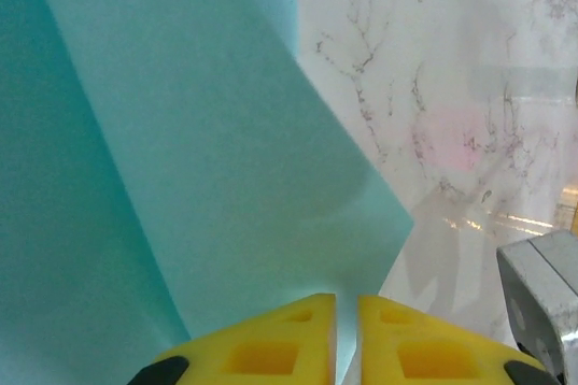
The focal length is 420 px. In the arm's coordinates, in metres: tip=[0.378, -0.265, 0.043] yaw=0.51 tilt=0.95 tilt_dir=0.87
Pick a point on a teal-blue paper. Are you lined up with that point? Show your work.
Teal-blue paper: pixel (264, 209)
Where the gripper would land if lowered straight down: (256, 278)
Error right in the picture ≈ 0.004 m
Error up in the picture ≈ 0.019 m
Picture right, in the arm's axes = (cos(yaw), sin(yaw)) = (cos(0.51), sin(0.51)) = (0.873, 0.488)
Picture up, in the arm's axes = (-sin(yaw), cos(yaw)) = (-0.488, 0.873)
Move = error right * picture right + error up * picture up = 0.004 * (0.873, 0.488) + 0.019 * (-0.488, 0.873) = (-0.006, 0.019) m
Target = tip + move = (0.378, -0.265) + (-0.006, 0.019) = (0.372, -0.246) m
Length of the move = sqrt((-0.006)^2 + 0.019^2) = 0.01992 m
Lined up (within 0.02 m)? 0.01992 < 0.02, so yes
